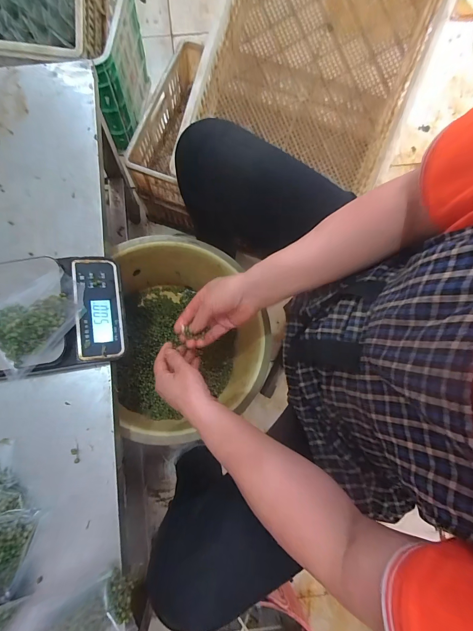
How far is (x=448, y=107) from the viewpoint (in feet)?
4.07

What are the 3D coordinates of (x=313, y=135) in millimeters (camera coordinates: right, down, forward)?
(200, -475, 851)

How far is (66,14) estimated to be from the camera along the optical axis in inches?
29.78

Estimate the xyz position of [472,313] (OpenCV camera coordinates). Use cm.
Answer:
(15.0, 0.0, 20.7)

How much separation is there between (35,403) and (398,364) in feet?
1.47

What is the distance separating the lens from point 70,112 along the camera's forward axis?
20.36 inches

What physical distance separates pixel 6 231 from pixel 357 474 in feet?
2.02

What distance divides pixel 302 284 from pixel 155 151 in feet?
2.31

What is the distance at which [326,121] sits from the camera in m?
0.85

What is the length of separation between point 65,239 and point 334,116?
76.7cm

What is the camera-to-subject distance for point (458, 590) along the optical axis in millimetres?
196

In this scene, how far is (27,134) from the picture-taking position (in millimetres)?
503

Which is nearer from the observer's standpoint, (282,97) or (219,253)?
(219,253)

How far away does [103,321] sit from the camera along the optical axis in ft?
1.35

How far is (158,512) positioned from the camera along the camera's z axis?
76.7cm

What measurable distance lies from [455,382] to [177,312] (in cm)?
54.3

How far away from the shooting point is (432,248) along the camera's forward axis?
0.906 ft

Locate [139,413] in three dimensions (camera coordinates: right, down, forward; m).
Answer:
(-0.186, 0.190, 0.555)

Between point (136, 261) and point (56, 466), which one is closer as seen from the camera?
point (56, 466)

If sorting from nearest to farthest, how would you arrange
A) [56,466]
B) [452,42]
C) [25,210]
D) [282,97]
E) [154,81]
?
[56,466]
[25,210]
[282,97]
[154,81]
[452,42]

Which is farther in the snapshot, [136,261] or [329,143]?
[329,143]

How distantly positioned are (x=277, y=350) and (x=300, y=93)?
2.250 ft

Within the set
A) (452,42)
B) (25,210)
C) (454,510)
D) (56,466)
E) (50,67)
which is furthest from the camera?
(452,42)
